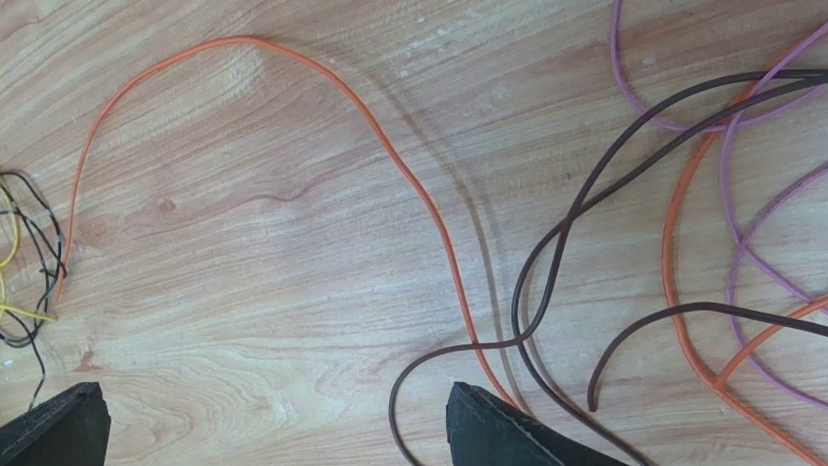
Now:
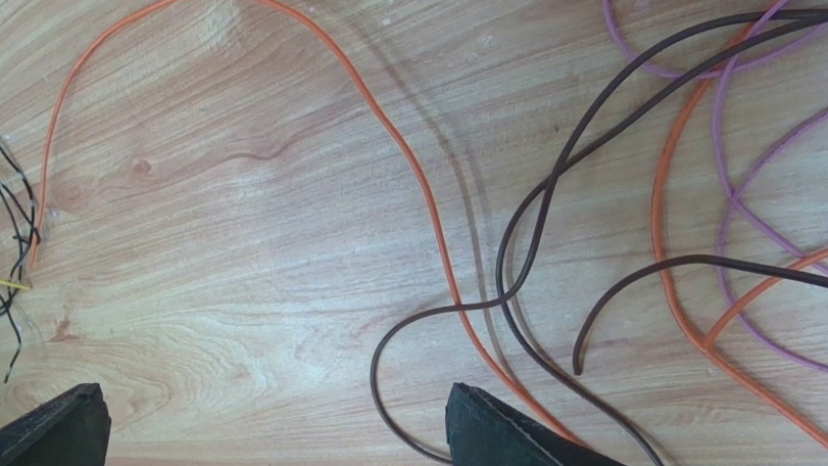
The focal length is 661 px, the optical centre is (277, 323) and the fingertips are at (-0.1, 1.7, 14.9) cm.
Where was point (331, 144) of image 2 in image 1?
[351, 187]
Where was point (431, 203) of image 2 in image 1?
[448, 245]
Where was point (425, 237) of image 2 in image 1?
[442, 277]
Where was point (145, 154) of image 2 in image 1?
[170, 194]
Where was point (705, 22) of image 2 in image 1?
[711, 80]
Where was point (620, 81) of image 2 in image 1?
[630, 133]
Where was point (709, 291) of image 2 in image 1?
[720, 333]
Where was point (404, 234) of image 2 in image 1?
[422, 274]
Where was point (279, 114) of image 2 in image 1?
[300, 158]
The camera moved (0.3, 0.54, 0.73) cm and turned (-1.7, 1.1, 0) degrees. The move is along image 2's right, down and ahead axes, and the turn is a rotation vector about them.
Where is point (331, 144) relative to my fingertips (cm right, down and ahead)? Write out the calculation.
Match in image 1: (351, 187)
Lens distortion: small
Corrected for the turn = (351, 187) rotated by (1.7, -1.1, 0) degrees = (339, 167)
Shift in y = 167 - 144 = 23 px
Pixels from centre = 167 - 323 = -156 px
Depth = (focal length × move down - pixels from centre × move ahead) / shift = (661 × 0.54 - (-156) × 0.73) / 23 = (356.94 - (-113.88)) / 23 = 470.82 / 23 = 20.5 cm
Right of the camera = (x - centre x) × depth / focal length = (331 - 277) × 20.5 / 661 = 1.7 cm
Down from the camera = (y - centre y) × depth / focal length = (144 - 323) × 20.5 / 661 = -5.6 cm
Offset = (right, down, depth) - fingertips = (1.7, -5.6, 20.5) - (-0.1, 1.7, 14.9) = (1.8, -7.3, 5.6) cm
Between the fingers? no
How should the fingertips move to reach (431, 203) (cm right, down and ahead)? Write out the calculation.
Match in image 1: (448, 245)
Lens distortion: small
Corrected for the turn = (448, 245) rotated by (1.7, -1.1, 0) degrees = (435, 225)
Shift in y = 225 - 203 = 22 px
Pixels from centre = 225 - 323 = -98 px
Depth = (focal length × move down - pixels from centre × move ahead) / shift = (661 × 0.54 - (-98) × 0.73) / 22 = (356.94 - (-71.54)) / 22 = 428.48 / 22 = 19.5 cm
Right of the camera = (x - centre x) × depth / focal length = (431 - 277) × 19.5 / 661 = 4.5 cm
Down from the camera = (y - centre y) × depth / focal length = (203 - 323) × 19.5 / 661 = -3.5 cm
Offset = (right, down, depth) - fingertips = (4.5, -3.5, 19.5) - (-0.1, 1.7, 14.9) = (4.6, -5.2, 4.6) cm
Between the fingers? no
